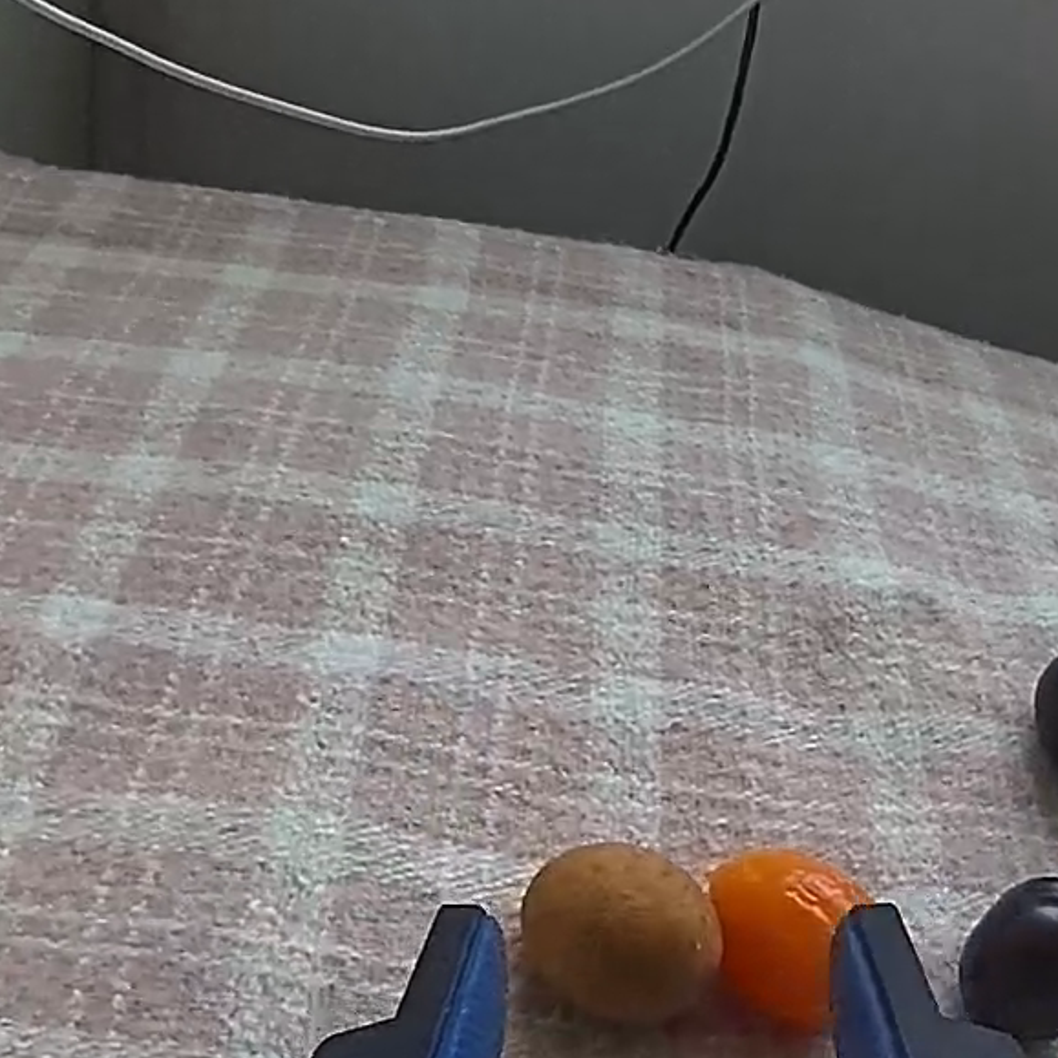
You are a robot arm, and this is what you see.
i wonder if the brown fruit at column 614, row 921 is wider than 1.2 cm
Return a boolean.
Answer: true
Estimate the distance from the camera to the brown fruit at column 614, row 921. A rough figure will do.
Answer: 14 cm
